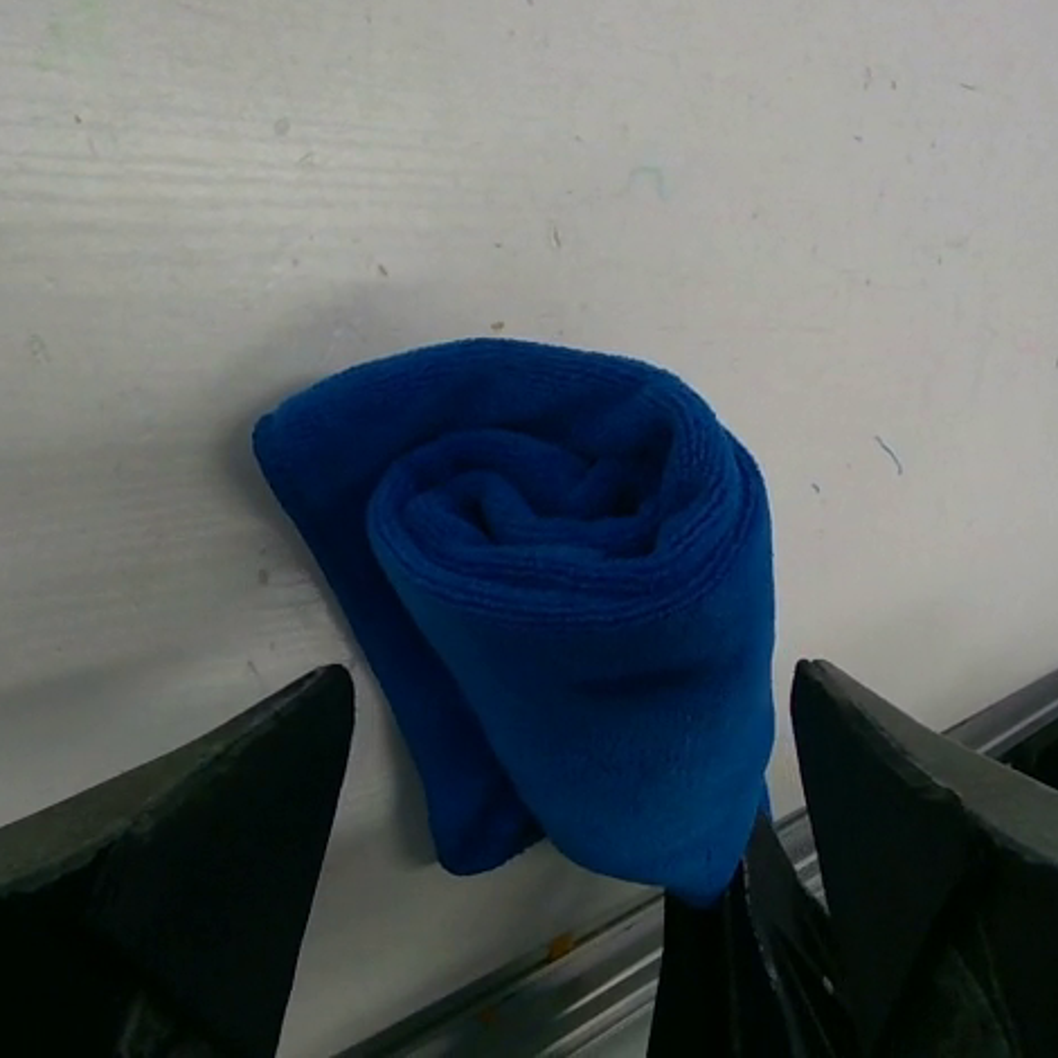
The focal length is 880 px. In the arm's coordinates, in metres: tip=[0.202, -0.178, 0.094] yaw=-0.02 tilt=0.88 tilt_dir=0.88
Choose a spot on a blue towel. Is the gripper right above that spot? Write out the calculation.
Blue towel: at (530, 518)
Where the gripper would land: (545, 656)
Gap right in the picture ≈ 0.006 m
Gap up in the picture ≈ 0.022 m
Picture right, in the arm's axes = (cos(yaw), sin(yaw)) = (cos(-0.02), sin(-0.02)) = (1.000, -0.020)
Picture up, in the arm's axes = (-sin(yaw), cos(yaw)) = (0.020, 1.000)
Move = gap right · picture right + gap up · picture up = 0.006 · (1.000, -0.020) + 0.022 · (0.020, 1.000) = (0.006, 0.022) m
Target = tip + move = (0.202, -0.178) + (0.006, 0.022) = (0.208, -0.156) m
Length of the move = √(0.006² + 0.022²) = 0.023 m
Lined up (within 0.02 m)? 0.023 ≥ 0.02, so no
